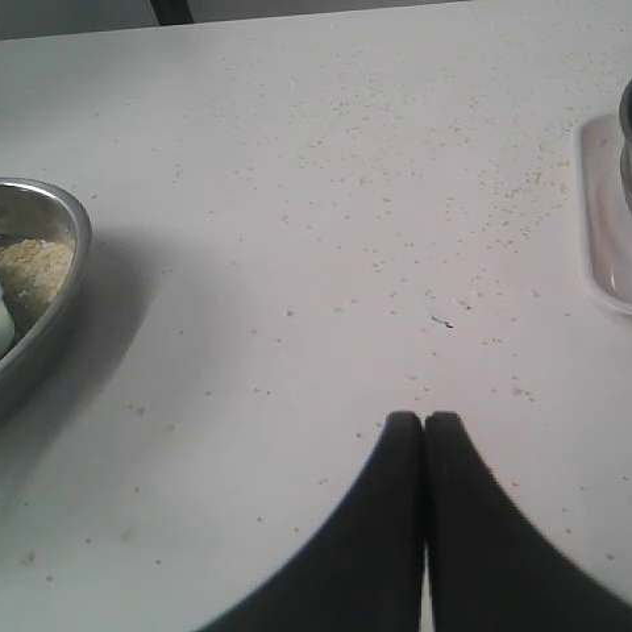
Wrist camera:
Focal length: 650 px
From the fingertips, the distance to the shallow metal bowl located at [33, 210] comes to 0.37 m.
